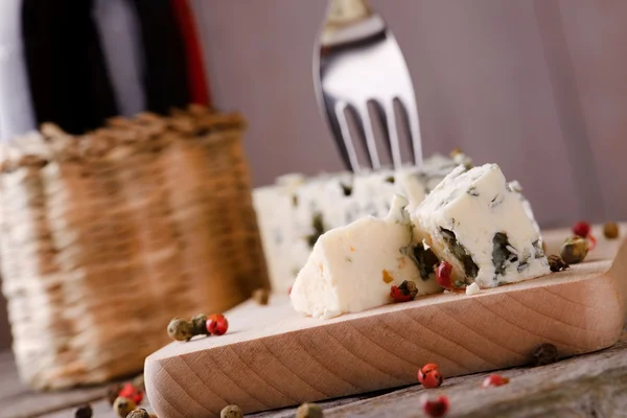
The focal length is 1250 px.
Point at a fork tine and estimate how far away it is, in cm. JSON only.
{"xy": [345, 135], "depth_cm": 35.3}
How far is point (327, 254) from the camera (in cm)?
27.6
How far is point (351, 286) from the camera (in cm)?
27.6
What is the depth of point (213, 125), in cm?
36.3
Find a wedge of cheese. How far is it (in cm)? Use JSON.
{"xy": [361, 266], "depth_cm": 27.7}
